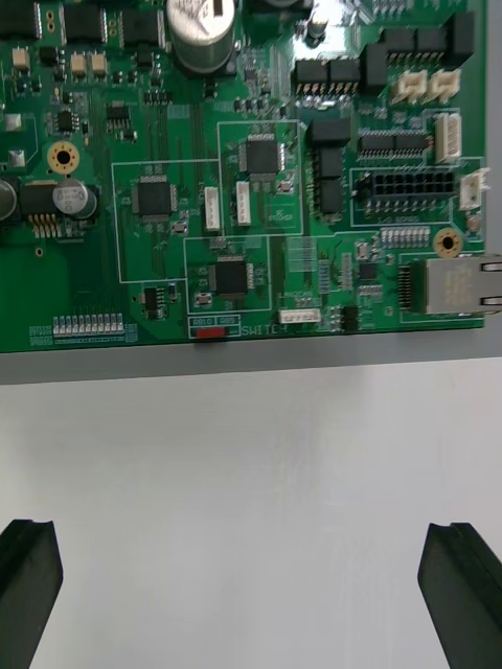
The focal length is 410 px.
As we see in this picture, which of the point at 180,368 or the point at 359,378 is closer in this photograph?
the point at 180,368

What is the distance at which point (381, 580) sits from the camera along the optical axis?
277 mm

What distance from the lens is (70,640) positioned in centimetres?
26.9

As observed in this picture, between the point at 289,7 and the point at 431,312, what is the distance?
100 millimetres

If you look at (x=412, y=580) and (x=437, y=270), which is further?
(x=412, y=580)

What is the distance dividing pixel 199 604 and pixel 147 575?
0.131ft

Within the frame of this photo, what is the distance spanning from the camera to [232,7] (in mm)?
107

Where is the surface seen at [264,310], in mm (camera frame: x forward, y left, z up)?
(131, -6, 8)

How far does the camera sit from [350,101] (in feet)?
0.412

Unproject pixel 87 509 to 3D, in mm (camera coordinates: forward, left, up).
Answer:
(281, 109, -120)

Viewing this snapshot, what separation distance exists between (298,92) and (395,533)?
27.8cm

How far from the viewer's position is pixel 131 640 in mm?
271

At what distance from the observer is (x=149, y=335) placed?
0.130 meters

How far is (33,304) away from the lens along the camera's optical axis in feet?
0.419

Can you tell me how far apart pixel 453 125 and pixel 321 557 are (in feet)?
0.875

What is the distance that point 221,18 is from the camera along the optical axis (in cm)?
10.7

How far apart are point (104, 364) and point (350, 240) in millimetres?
88

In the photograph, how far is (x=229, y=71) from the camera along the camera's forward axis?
122 millimetres

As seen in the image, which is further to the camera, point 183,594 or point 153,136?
point 183,594

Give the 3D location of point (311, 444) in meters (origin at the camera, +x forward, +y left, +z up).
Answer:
(0.284, -0.045, -0.075)

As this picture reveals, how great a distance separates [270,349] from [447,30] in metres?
0.110
